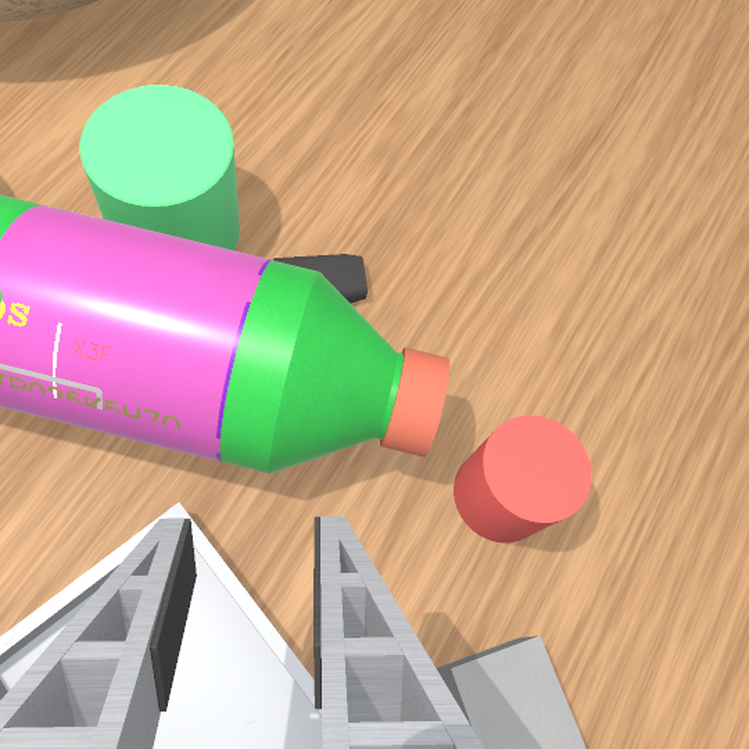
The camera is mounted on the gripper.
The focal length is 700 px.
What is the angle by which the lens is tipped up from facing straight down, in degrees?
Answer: about 24°
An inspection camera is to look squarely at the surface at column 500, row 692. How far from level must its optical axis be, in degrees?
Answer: about 90°
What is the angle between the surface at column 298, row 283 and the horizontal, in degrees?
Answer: about 30°
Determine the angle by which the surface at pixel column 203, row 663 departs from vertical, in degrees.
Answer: about 90°
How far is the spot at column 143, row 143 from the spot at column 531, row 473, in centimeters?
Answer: about 15 centimeters
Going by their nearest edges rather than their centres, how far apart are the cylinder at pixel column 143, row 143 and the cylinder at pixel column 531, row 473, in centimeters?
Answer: about 11 centimeters
